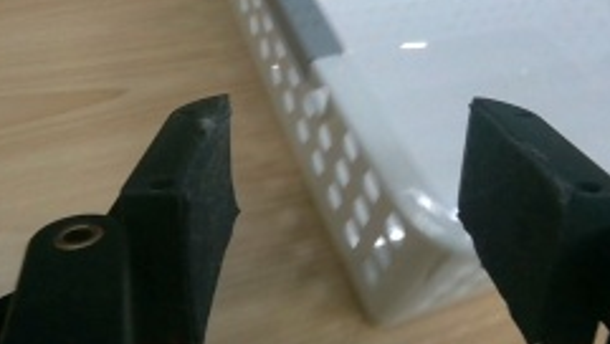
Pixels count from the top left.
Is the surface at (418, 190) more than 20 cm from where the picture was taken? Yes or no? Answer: No.
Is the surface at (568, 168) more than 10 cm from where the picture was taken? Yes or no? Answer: No.
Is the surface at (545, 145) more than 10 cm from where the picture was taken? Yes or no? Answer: No.
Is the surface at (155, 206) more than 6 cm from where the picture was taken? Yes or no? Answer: Yes.
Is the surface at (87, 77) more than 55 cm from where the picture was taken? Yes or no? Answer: No.
